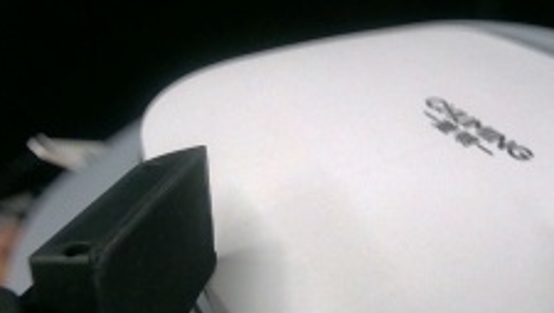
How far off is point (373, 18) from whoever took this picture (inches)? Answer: 56.8 inches
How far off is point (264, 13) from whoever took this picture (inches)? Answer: 49.3 inches
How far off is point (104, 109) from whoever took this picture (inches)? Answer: 45.8 inches
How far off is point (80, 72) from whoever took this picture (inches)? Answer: 43.7 inches
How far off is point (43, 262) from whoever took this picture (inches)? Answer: 2.7 inches
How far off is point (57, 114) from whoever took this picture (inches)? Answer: 44.1 inches
